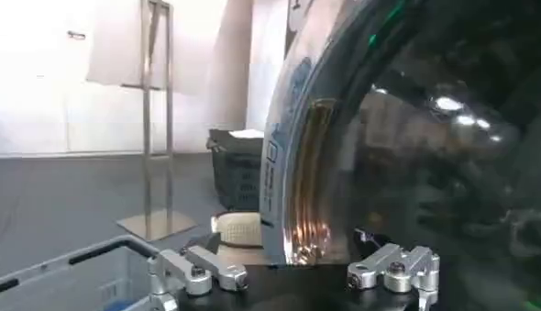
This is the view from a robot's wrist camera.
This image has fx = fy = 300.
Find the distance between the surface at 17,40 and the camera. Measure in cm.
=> 243.2 centimeters
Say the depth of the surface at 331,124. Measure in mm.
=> 312 millimeters
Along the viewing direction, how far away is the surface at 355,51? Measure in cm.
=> 26.2 centimeters
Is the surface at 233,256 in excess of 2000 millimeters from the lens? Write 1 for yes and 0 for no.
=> 0
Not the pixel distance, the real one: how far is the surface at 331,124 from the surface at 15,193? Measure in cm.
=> 213.0 centimeters
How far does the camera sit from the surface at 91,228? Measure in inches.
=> 54.0 inches
